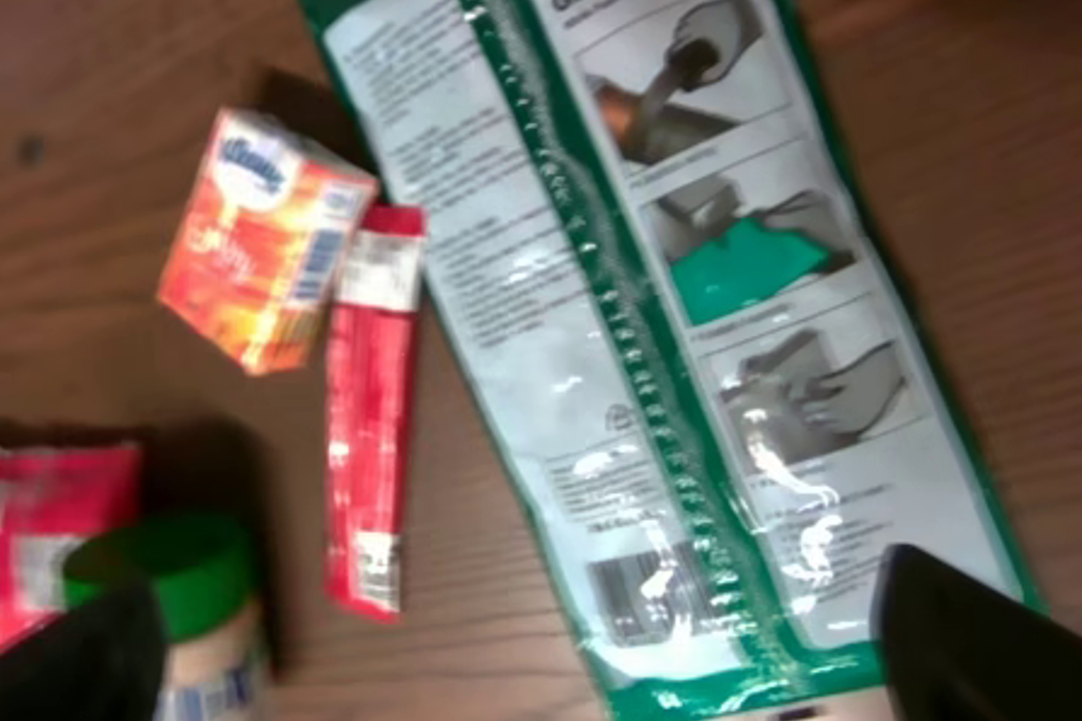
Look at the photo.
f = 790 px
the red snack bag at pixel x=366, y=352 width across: 2.8 centimeters
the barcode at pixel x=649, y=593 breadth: 3.5 centimeters
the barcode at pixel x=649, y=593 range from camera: 25.2 centimeters
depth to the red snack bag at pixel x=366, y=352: 26.7 centimeters
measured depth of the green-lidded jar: 27.9 centimeters
